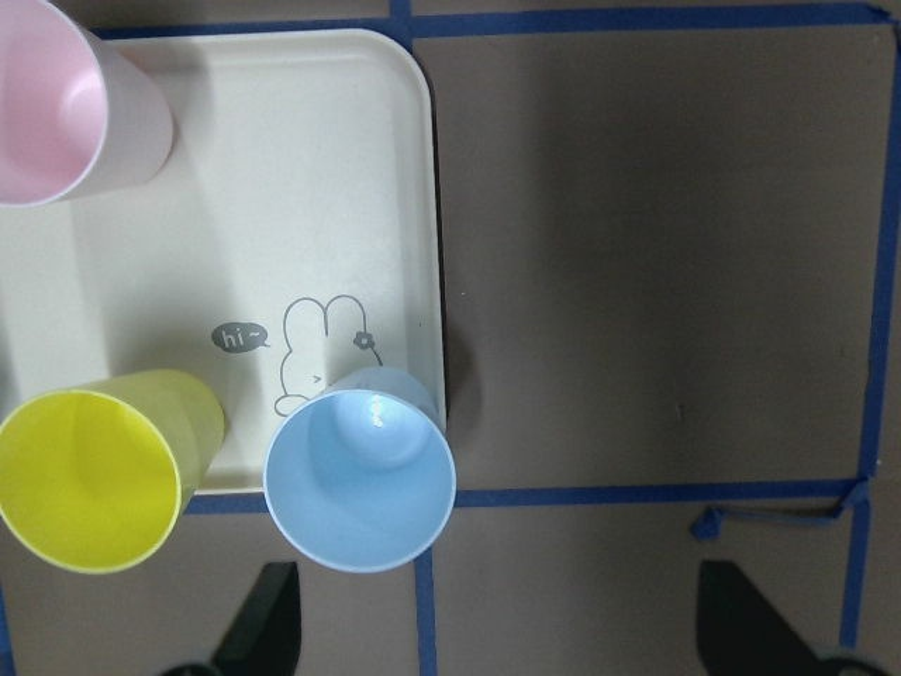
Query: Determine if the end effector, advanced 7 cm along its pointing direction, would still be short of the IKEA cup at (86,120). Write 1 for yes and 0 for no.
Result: 1
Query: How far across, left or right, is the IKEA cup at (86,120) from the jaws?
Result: Around 18.7 cm left.
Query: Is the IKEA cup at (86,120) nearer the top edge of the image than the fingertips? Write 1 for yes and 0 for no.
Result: 1.
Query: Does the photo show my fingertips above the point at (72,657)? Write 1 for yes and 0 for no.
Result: 1.
